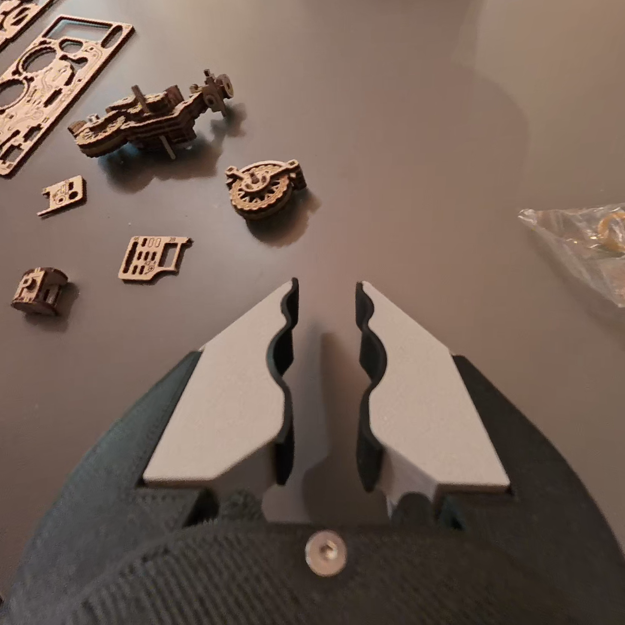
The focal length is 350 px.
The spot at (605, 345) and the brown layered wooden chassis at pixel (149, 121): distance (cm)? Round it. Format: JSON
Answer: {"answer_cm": 26}
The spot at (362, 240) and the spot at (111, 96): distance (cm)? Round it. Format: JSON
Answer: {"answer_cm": 24}
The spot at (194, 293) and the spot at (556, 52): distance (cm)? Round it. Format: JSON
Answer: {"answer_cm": 25}
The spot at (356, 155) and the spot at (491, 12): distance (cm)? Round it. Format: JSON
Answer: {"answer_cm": 14}
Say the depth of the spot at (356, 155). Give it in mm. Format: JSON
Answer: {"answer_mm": 203}
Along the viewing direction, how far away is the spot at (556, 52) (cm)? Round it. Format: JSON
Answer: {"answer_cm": 20}
